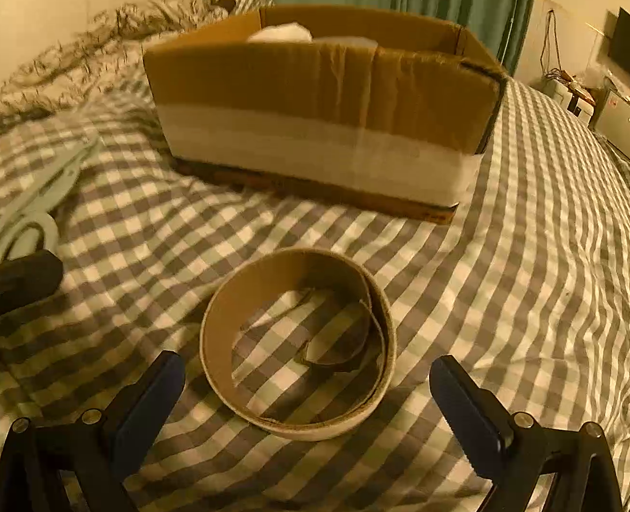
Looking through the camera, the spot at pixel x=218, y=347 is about 13 centimeters away.
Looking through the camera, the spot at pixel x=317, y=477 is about 10 centimeters away.
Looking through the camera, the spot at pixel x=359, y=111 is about 14 centimeters away.
